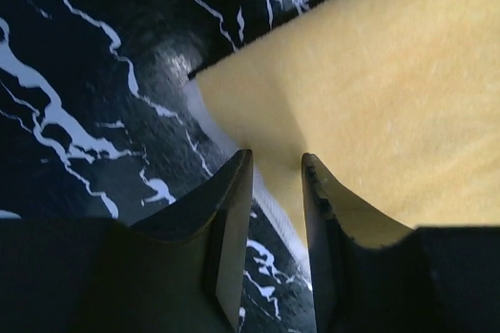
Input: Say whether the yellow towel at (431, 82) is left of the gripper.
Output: No.
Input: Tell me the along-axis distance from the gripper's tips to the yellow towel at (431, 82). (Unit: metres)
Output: Still 0.028 metres.
